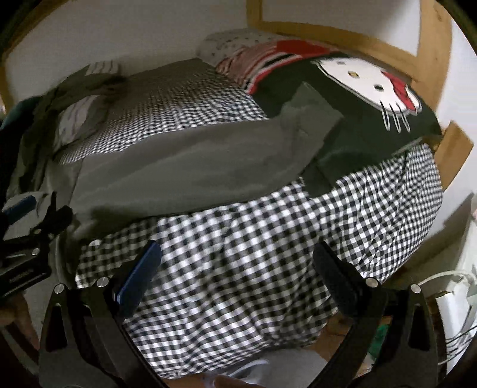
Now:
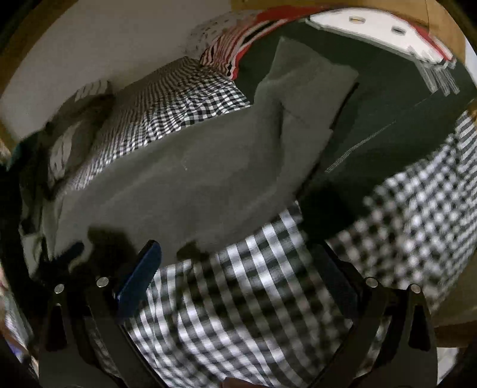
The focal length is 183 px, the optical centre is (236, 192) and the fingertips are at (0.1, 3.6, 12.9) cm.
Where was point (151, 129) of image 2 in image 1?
[184, 118]
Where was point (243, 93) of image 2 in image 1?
[260, 108]
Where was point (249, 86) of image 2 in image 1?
[266, 103]
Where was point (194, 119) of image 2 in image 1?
[225, 118]
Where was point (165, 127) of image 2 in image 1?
[196, 119]
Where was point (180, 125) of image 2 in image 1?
[212, 120]
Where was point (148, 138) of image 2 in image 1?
[181, 124]
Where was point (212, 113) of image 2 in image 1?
[237, 117]
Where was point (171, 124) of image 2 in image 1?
[202, 117]
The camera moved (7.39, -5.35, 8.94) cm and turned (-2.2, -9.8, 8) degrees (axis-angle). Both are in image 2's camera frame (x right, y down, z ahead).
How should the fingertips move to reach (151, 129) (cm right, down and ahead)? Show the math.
Same point in image 1: (184, 118)
Lens distortion: large, but it mostly cancels out here
Without the rotation = (184, 118) rotated by (2.2, 9.8, -8) degrees = (206, 118)
Disparity in x = 206 - 151 = 55 px
Pixels from centre = 206 - 236 = -30 px
Depth = (focal length · move right - pixels from centre · move ahead) / disparity = (183 · 7.39 - (-30) · 8.94) / 55 = (1352.37 - (-268.2)) / 55 = 1620.57 / 55 = 29.5 cm
Right of the camera ≈ -15.6 cm
Down from the camera ≈ -11.6 cm
From the fingertips = (right, down, depth) - fingertips = (-15.6, -11.6, 29.5) - (0.1, 3.6, 12.9) = (-15.7, -15.2, 16.6) cm
Between the fingers? no
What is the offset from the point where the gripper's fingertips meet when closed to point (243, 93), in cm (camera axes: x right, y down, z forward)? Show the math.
Same point in image 1: (260, 108)
Lens distortion: large, but it mostly cancels out here
Without the rotation = (260, 108) rotated by (2.2, 9.8, -8) degrees = (280, 91)
Disparity in x = 280 - 243 = 37 px
Pixels from centre = 280 - 236 = 44 px
Depth = (focal length · move right - pixels from centre · move ahead) / disparity = (183 · 7.39 - 44 · 8.94) / 37 = (1352.37 - 393.36) / 37 = 959.01 / 37 = 25.9 cm
Right of the camera ≈ 1.1 cm
Down from the camera ≈ -15.7 cm
From the fingertips = (right, down, depth) - fingertips = (1.1, -15.7, 25.9) - (0.1, 3.6, 12.9) = (1.0, -19.3, 13.0) cm
Between the fingers? no
